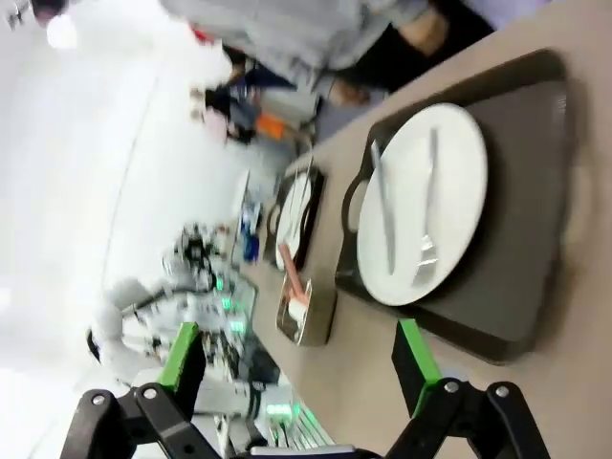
depth reading for the spot at (204, 165): 5.56 m
the spot at (133, 62)-the spot at (497, 353) closer to camera: The spot at (497, 353)
lens-to-spot at (248, 317) distance: 2.19 m
estimated depth of the spot at (292, 223): 0.97 m
